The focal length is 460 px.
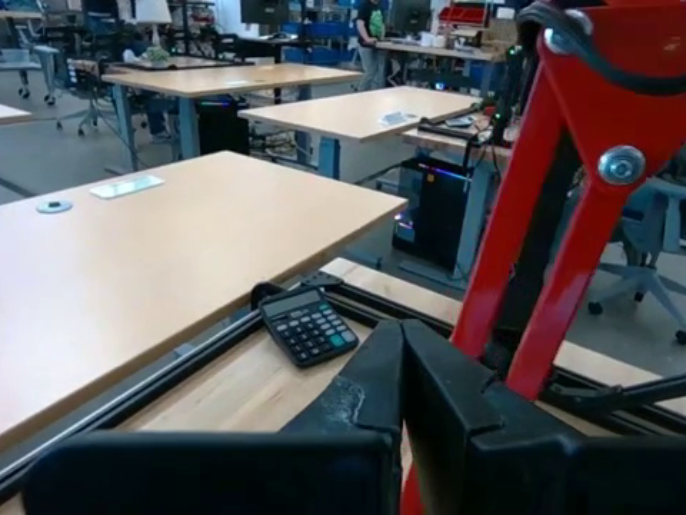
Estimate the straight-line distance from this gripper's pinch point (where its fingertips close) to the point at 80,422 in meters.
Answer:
0.613

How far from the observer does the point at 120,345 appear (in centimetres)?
72.2

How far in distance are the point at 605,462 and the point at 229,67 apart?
3.845 meters

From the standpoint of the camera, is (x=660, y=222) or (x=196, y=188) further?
(x=660, y=222)

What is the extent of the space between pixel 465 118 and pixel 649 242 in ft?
3.730

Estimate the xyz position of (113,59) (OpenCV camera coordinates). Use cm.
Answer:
(-162.5, -140.6, 334.4)

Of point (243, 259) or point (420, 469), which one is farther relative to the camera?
point (243, 259)

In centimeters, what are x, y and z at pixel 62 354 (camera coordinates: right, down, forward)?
(-41.3, 14.2, 69.5)

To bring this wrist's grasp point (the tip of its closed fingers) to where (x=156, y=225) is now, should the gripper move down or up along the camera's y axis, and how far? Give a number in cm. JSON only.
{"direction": "up", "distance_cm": 9.7}

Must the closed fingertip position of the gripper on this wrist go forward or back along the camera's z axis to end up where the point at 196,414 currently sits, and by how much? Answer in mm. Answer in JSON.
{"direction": "forward", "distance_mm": 514}

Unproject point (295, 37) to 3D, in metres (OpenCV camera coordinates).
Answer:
(-0.467, -2.161, 4.581)

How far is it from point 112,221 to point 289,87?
2.288 metres

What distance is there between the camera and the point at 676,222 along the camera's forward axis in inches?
75.60

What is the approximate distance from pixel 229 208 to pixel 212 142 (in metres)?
2.190

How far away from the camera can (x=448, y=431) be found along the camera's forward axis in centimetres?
6.7

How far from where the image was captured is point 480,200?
2.185 m

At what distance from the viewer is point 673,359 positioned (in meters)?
1.944

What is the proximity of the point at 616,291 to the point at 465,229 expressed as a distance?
0.856m

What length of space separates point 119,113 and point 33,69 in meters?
2.900

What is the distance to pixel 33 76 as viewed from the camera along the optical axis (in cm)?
537.9

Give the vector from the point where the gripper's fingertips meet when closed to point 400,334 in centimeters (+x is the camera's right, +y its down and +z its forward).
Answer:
(-0.3, -0.4, -1.4)

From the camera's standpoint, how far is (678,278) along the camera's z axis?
101.92 inches

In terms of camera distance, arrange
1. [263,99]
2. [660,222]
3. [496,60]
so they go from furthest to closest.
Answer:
[496,60] > [263,99] > [660,222]

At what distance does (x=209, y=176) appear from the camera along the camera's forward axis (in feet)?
4.835

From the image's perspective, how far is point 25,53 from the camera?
5.280m

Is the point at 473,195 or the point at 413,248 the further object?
the point at 413,248

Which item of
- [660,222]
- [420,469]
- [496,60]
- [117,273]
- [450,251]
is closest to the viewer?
[420,469]
